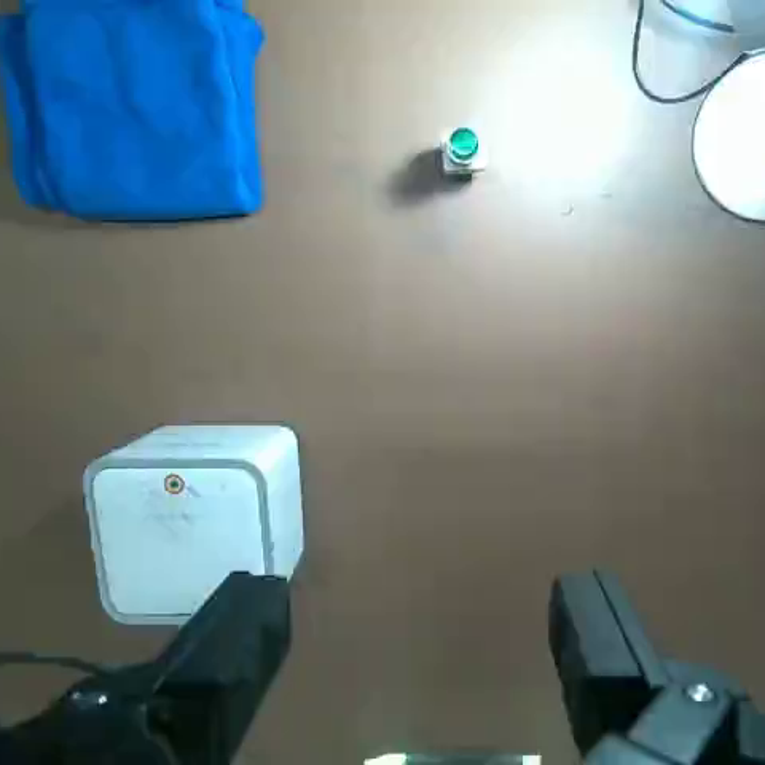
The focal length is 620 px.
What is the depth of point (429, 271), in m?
0.569
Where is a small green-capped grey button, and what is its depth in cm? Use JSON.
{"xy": [461, 150], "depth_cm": 46.9}
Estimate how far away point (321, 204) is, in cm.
55.6
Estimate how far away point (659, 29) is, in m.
0.520
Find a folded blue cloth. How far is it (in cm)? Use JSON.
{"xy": [126, 109], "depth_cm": 50.9}
